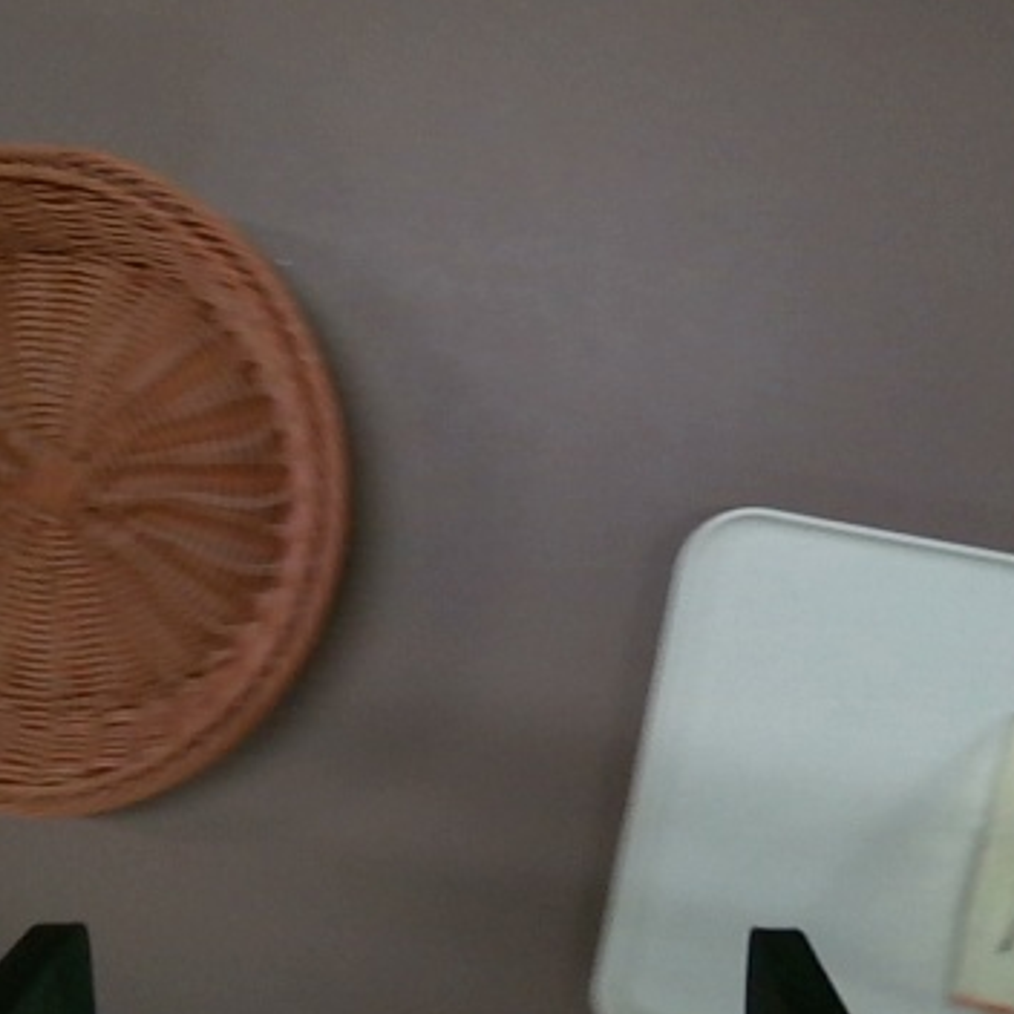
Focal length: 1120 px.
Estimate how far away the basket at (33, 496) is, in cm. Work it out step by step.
Real size ≈ 28.8 cm
Edge pixels: (33, 148), (33, 813)
Size in pixels = 813 - 148 = 665 px
Depth = focal length * real size / size in pixels = 1120 * 28.8 / 665 = 48.5 cm
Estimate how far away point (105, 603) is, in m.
0.528
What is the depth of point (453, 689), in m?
0.530
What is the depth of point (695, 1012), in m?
0.530
